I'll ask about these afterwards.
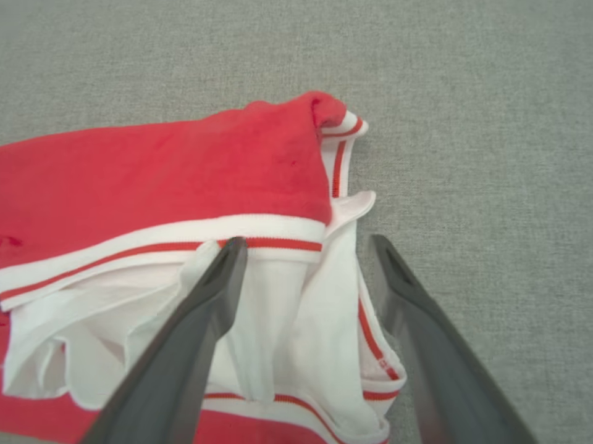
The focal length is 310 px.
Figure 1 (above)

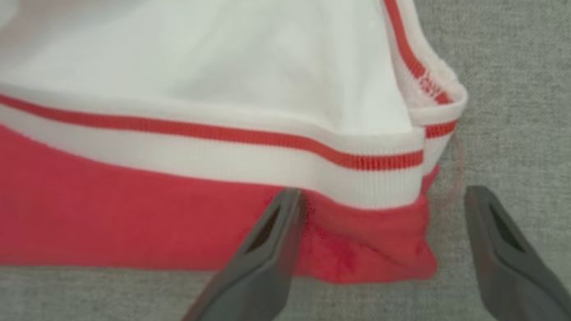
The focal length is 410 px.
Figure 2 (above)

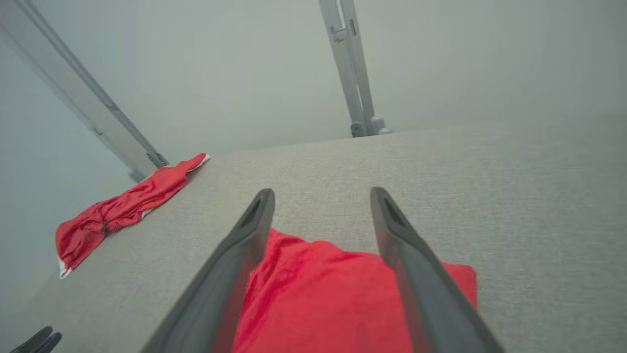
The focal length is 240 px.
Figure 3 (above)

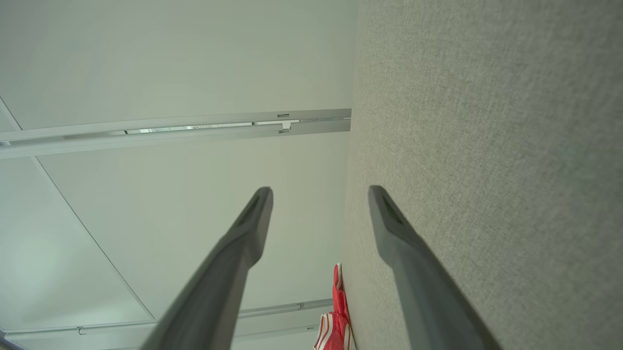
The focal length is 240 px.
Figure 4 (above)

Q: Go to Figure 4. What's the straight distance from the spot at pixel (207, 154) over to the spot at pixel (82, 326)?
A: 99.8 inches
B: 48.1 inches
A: B: 48.1 inches
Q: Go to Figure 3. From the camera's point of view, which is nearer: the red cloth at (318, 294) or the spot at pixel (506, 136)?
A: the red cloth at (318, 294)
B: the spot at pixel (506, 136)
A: A: the red cloth at (318, 294)
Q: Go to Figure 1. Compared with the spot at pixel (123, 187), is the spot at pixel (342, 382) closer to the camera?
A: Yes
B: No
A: A: Yes
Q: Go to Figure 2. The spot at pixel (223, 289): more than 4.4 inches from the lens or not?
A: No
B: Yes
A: A: No
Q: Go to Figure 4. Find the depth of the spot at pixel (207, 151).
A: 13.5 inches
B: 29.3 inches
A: B: 29.3 inches
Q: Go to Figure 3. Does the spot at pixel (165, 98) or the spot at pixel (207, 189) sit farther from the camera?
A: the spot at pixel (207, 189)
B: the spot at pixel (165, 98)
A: B: the spot at pixel (165, 98)
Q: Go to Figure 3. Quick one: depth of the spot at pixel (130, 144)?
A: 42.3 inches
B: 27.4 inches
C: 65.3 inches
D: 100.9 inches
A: A: 42.3 inches
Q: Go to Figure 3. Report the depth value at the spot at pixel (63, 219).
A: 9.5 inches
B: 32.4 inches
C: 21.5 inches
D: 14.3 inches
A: B: 32.4 inches
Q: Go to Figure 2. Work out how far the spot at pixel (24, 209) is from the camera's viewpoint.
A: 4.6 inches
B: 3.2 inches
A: A: 4.6 inches
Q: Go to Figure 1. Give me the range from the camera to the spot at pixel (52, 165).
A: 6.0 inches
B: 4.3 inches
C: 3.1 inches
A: A: 6.0 inches
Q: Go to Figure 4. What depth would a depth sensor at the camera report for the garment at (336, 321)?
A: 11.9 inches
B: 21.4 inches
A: B: 21.4 inches
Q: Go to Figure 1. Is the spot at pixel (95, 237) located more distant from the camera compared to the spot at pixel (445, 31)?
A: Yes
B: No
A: B: No
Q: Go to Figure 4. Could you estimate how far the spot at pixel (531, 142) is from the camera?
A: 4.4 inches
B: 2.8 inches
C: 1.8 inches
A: A: 4.4 inches
